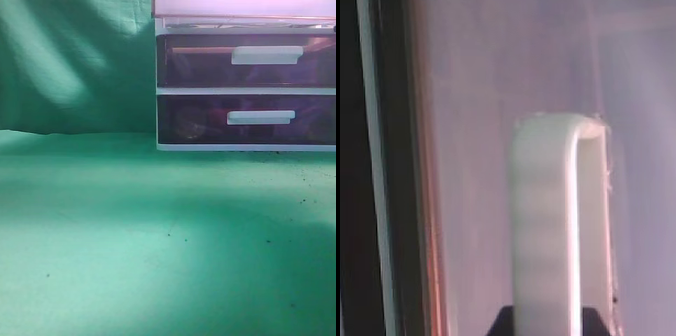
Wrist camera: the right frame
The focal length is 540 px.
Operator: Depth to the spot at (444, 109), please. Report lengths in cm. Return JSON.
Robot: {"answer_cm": 29.5}
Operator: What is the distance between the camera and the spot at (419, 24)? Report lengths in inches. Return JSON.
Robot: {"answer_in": 11.8}
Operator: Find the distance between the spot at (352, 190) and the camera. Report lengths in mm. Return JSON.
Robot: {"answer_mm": 306}
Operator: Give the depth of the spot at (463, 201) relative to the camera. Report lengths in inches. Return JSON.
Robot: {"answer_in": 11.5}
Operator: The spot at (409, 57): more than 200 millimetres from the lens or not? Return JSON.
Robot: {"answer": true}
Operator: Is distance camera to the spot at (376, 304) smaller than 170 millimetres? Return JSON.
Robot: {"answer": false}
